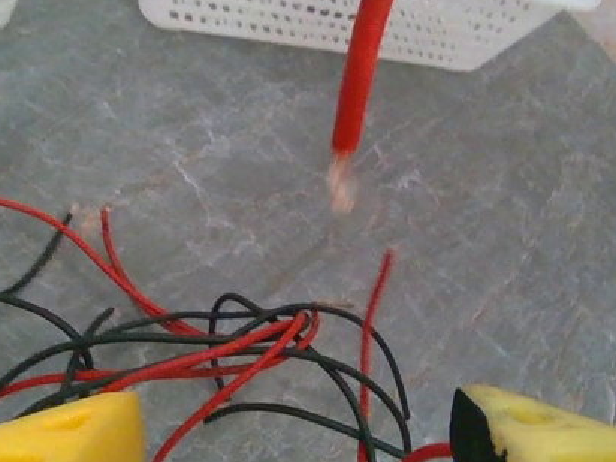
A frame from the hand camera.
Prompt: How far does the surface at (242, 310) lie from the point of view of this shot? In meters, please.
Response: 0.296 m

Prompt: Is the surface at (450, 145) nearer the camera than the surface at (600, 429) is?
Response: no

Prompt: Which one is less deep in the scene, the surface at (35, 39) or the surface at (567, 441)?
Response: the surface at (567, 441)

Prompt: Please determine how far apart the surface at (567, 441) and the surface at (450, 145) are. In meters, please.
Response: 0.375 m

